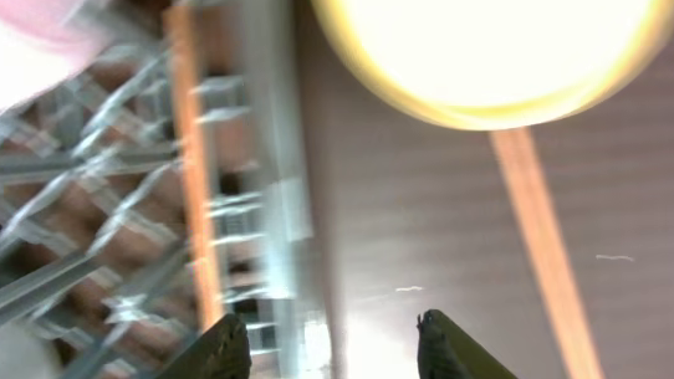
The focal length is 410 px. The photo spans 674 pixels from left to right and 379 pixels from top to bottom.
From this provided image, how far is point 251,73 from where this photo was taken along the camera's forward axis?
215 millimetres

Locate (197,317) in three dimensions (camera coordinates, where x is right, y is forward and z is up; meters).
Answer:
(-0.081, 0.230, -0.074)

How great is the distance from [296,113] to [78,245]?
13.9 cm

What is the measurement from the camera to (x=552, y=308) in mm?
256

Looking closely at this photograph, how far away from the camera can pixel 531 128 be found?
24.0cm

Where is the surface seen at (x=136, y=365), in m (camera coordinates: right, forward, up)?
(-0.115, 0.225, -0.101)

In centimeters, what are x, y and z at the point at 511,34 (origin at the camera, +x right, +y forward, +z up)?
(9.8, 22.8, 8.7)

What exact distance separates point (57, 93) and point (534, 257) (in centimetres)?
28.4

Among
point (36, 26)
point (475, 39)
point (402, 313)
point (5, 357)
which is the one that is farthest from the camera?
point (402, 313)

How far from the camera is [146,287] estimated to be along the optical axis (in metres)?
0.150

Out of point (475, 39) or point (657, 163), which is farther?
point (657, 163)

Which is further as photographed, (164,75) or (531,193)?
(531,193)

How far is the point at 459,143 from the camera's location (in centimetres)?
23.8

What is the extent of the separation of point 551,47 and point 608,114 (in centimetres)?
5.6

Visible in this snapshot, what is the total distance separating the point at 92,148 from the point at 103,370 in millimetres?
118

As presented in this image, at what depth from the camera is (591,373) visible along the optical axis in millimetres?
264

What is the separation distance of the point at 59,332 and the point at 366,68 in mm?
220

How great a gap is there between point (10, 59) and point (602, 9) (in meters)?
0.282

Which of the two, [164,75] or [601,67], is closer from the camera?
[164,75]

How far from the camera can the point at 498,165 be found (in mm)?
242

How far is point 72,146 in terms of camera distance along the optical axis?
8.11 inches

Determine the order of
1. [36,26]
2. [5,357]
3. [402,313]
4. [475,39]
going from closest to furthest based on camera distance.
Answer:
1. [36,26]
2. [5,357]
3. [475,39]
4. [402,313]

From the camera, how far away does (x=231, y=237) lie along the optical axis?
221mm
